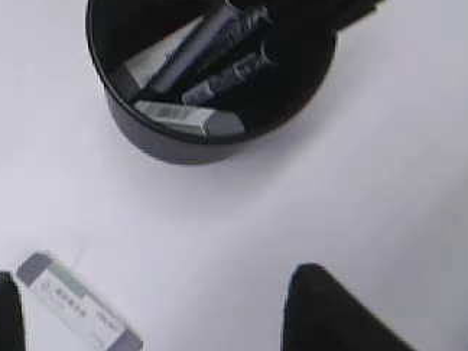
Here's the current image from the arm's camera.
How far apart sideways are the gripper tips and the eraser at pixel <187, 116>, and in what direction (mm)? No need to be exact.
right: 13
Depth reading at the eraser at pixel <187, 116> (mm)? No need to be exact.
256
